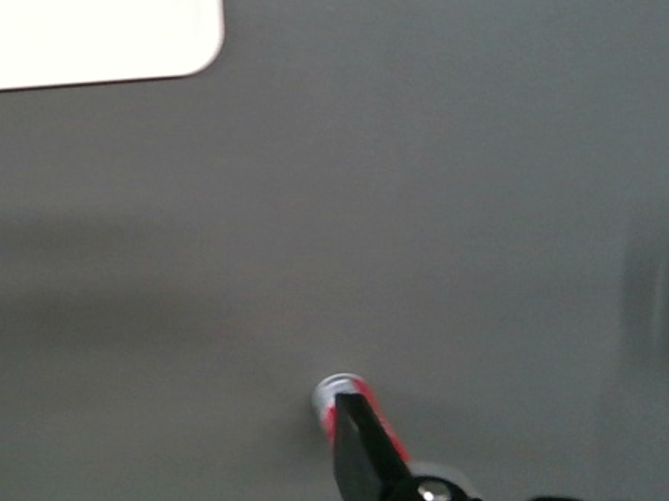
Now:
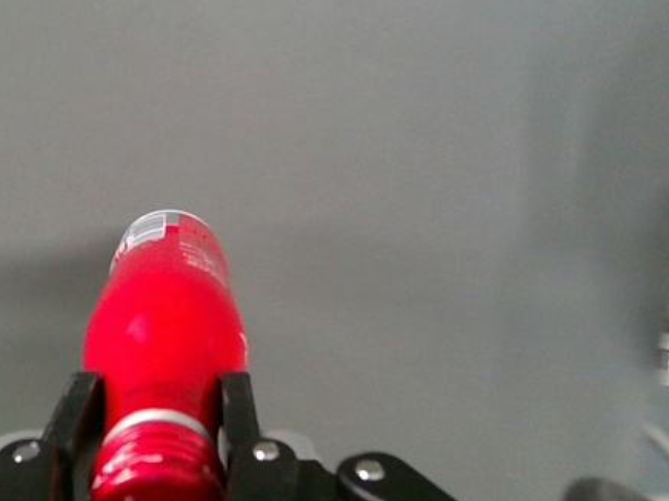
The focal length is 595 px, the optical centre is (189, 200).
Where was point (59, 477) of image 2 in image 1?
on the gripper
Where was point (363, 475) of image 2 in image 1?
on the gripper
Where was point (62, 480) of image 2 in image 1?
on the gripper
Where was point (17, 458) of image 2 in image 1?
on the gripper
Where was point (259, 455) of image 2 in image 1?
on the gripper
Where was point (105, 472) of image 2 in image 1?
moved
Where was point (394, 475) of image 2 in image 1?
on the gripper
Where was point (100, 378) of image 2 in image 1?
on the gripper
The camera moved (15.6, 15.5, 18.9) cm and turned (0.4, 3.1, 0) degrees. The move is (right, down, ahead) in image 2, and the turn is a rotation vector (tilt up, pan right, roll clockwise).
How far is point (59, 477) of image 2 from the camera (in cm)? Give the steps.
Match in image 1: it moves with the camera, so can't triangulate
Depth by eye ≈ 11.1 cm
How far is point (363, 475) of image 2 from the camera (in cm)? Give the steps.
Match in image 1: it moves with the camera, so can't triangulate
Depth by eye ≈ 10.0 cm
